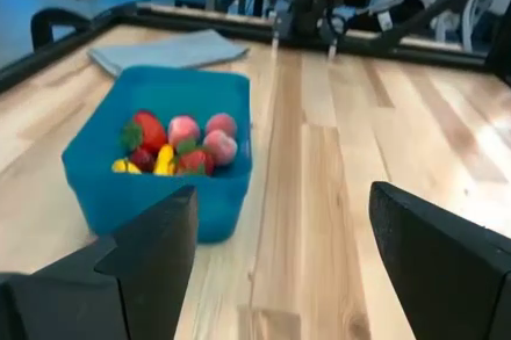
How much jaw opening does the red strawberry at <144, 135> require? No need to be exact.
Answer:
4 centimeters.
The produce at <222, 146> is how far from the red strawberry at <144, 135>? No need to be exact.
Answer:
7 centimeters.
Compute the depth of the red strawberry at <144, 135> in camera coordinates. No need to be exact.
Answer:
35 centimeters.
